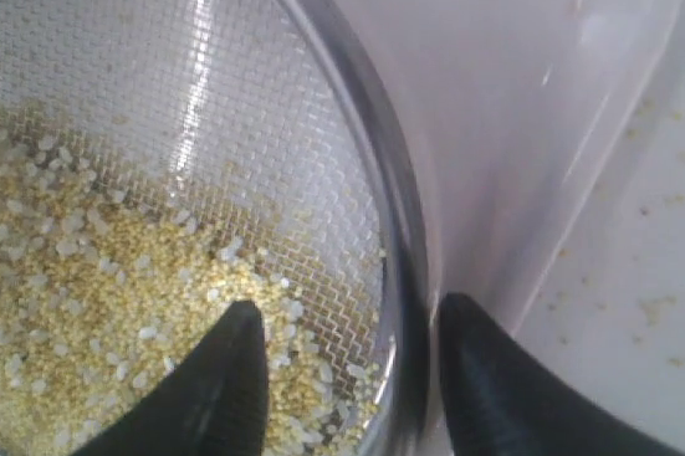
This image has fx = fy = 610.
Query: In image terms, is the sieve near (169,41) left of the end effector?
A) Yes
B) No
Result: A
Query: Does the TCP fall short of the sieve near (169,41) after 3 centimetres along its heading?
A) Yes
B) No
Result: A
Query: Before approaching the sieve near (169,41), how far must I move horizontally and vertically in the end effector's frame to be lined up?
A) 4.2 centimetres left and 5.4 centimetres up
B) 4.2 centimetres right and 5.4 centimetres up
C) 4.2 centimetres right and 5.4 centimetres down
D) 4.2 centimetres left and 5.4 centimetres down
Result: A
